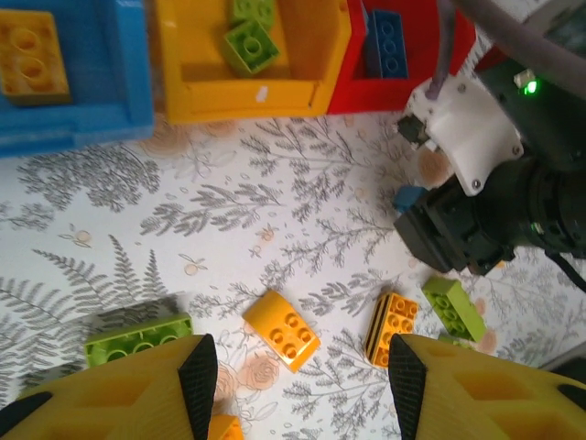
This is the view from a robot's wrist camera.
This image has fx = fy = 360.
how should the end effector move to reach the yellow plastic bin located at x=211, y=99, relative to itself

5.8 cm to the left / 4.2 cm up / 17.3 cm forward

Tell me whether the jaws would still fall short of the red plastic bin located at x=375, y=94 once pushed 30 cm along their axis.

No

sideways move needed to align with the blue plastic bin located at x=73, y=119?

11.9 cm to the left

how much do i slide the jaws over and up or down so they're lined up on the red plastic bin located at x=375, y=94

6.2 cm to the right / 3.8 cm up

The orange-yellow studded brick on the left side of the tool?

Yes

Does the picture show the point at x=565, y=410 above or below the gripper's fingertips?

Below

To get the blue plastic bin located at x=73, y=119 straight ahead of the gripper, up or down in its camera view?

Up

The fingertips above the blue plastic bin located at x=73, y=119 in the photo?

No

